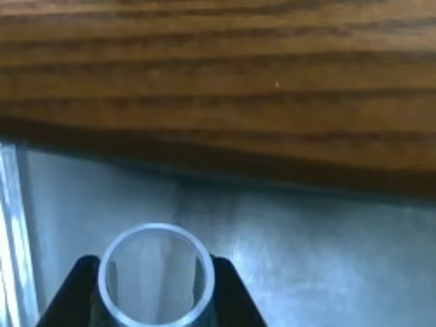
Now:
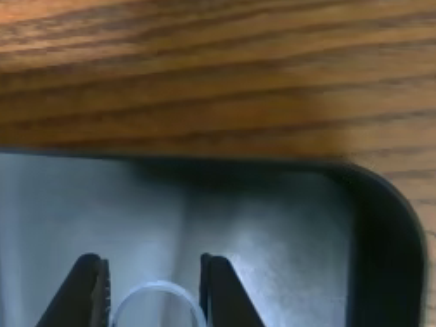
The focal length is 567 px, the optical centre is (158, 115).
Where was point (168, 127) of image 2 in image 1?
[303, 122]
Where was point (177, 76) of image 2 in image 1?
[321, 62]
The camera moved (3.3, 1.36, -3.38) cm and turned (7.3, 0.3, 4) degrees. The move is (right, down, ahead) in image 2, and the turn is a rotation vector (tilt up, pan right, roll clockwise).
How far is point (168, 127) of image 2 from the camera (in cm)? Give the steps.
Same point in image 1: (303, 122)
Lens distortion: small
With the camera's turn undone = (303, 122) rotated by (-7.3, -0.3, -4) degrees = (304, 184)
Parallax in x = 304 - 168 = 136 px
Pixels from centre = 304 - 158 = 146 px
Depth = (focal length * move right - pixels from centre * move ahead) / parallax = (567 * 3.3 - 146 * (-3.38)) / 136 = (1871.1 - (-493.48)) / 136 = 2364.58 / 136 = 17.4 cm
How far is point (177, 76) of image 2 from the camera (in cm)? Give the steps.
Same point in image 1: (321, 62)
Lens distortion: small
With the camera's turn undone = (321, 62) rotated by (-7.3, -0.3, -4) degrees = (315, 123)
Parallax in x = 315 - 177 = 138 px
Pixels from centre = 315 - 158 = 157 px
Depth = (focal length * move right - pixels from centre * move ahead) / parallax = (567 * 3.3 - 157 * (-3.38)) / 138 = (1871.1 - (-530.66)) / 138 = 2401.76 / 138 = 17.4 cm
